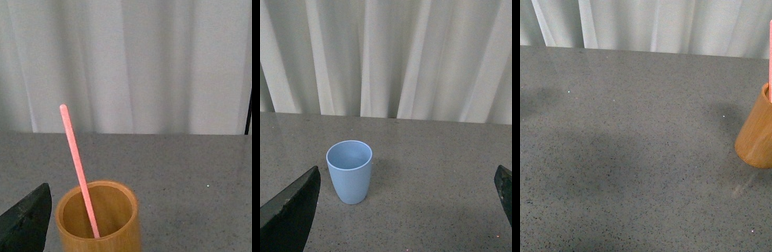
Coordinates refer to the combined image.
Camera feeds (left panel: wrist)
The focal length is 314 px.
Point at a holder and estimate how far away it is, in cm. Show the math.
Location: (99, 248)
Edges: (62, 247), (140, 242)
Size in pixels = √((140 − 62)² + (247 − 242)²) = 78 px
Physical size ≈ 7.3 cm
Depth = focal length × physical size / size in pixels = 314 × 7.3 / 78 = 29.4 cm
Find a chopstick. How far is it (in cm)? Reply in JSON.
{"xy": [78, 166], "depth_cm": 31.6}
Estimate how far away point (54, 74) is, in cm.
60.6
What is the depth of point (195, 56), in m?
0.574
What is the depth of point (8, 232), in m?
0.075
